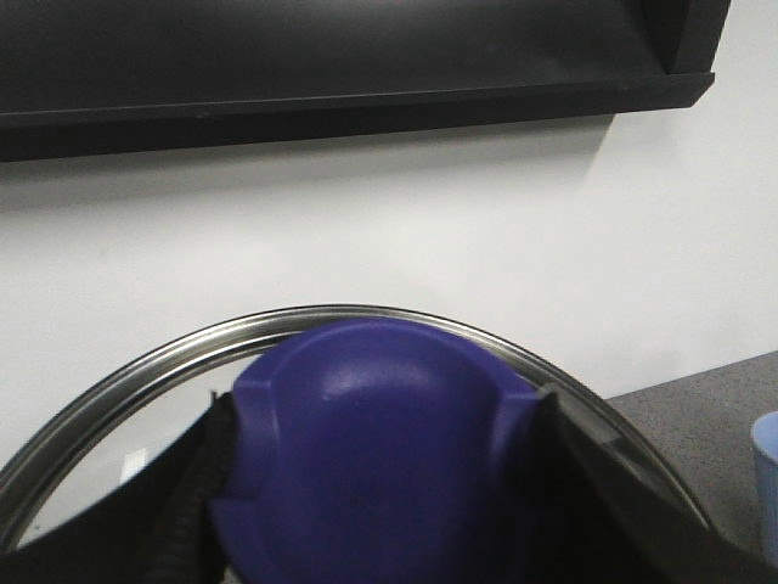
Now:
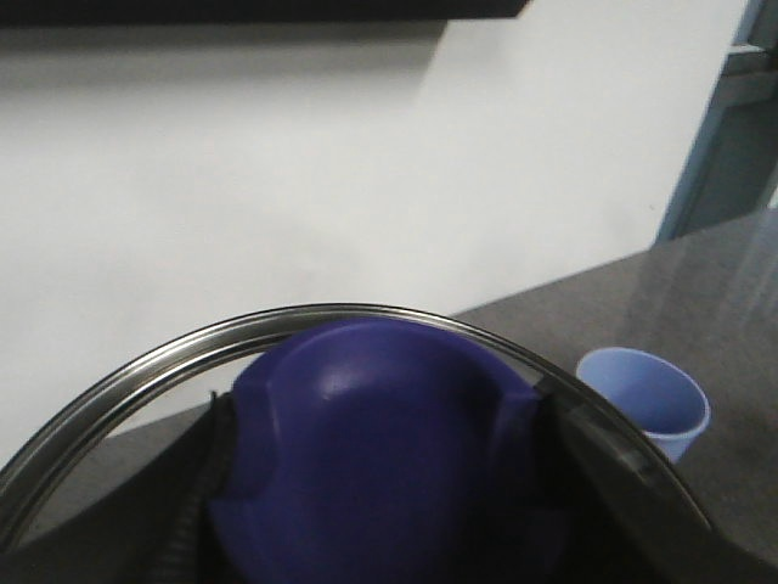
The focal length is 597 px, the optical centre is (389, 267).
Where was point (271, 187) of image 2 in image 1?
[447, 264]
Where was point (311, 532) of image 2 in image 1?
on the gripper
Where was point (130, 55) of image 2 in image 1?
[346, 156]
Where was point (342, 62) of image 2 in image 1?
[517, 153]
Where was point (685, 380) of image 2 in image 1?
out of view
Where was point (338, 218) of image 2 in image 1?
[504, 292]
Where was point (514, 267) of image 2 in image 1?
[679, 345]
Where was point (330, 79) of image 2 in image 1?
[506, 168]
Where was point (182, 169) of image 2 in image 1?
[376, 248]
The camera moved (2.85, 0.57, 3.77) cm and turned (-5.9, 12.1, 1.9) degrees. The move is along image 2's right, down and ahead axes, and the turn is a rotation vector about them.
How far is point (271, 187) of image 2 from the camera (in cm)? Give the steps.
In image 1: (447, 264)
Lens distortion: small
Without the rotation = (447, 264) rotated by (5.9, -12.1, -1.9) degrees = (319, 202)
Disparity in x = 319 - 271 = 48 px
Pixels from centre = 319 - 389 = -70 px
Depth = (focal length · move right - pixels from centre · move ahead) / disparity = (597 · 2.85 - (-70) · 3.77) / 48 = (1701.45 - (-263.9)) / 48 = 1965.35 / 48 = 40.9 cm
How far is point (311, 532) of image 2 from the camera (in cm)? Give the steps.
In image 1: it moves with the camera, so can't triangulate
Estimated depth ≈ 9.8 cm
